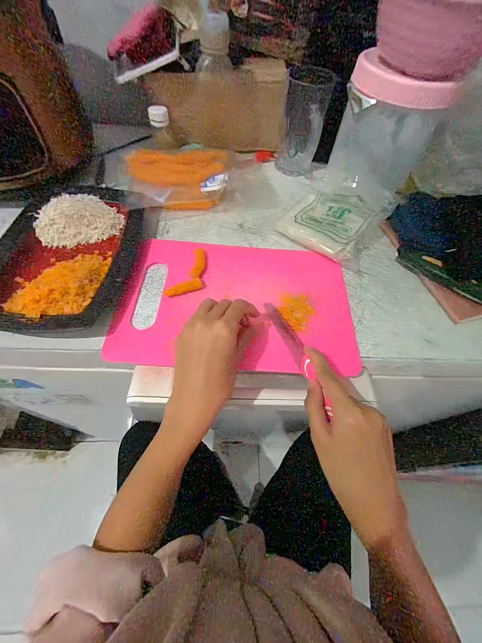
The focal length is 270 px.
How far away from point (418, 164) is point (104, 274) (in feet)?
1.56

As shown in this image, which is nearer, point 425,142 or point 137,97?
point 425,142

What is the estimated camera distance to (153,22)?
1.275ft

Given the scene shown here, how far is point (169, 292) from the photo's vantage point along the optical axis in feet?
1.10

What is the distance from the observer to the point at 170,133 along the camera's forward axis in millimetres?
474

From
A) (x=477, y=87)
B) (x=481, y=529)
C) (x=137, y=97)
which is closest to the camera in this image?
(x=477, y=87)

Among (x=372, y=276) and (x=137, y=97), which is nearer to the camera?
(x=372, y=276)

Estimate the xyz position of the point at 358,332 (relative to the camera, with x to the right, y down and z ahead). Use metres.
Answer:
(0.145, 0.014, 0.327)

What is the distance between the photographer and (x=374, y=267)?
0.39 m

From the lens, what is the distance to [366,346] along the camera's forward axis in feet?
1.05

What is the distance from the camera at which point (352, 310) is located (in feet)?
1.13

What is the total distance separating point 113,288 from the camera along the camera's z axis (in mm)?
331

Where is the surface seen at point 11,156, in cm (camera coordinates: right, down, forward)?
(-31.3, -22.5, 36.2)

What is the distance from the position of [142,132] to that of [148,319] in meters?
0.36

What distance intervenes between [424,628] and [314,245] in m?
0.40

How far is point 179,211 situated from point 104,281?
0.17 m

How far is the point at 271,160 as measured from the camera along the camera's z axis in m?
0.51

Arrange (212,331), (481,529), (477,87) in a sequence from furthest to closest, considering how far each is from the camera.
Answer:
(481,529) → (477,87) → (212,331)

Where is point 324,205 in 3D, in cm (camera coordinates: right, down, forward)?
(12.8, -17.7, 40.8)

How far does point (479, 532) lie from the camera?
1.829 ft

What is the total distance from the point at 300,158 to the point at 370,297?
1.032 feet

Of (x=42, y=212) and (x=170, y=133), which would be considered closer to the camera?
(x=42, y=212)

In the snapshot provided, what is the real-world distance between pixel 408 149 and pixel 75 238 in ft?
1.60
